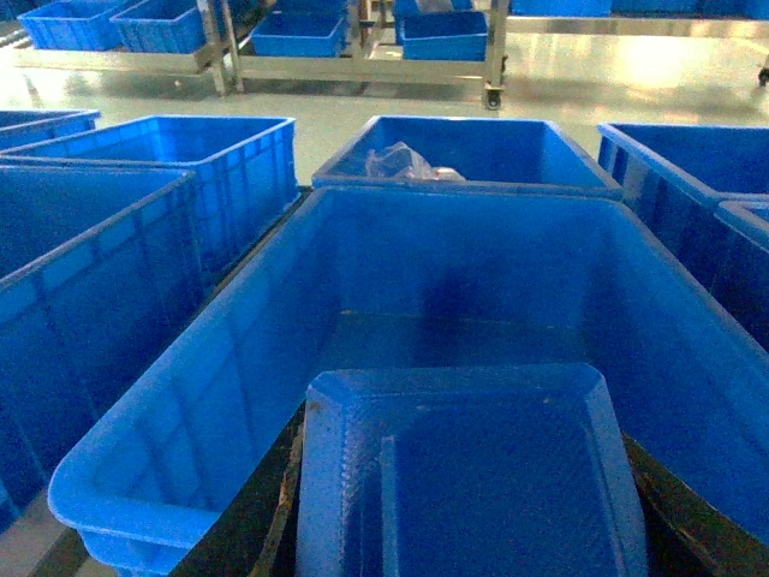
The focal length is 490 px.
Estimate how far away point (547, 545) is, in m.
0.060
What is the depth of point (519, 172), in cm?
95.9
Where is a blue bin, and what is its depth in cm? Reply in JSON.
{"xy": [489, 469], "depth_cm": 6.4}
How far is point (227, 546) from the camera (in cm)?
6.0
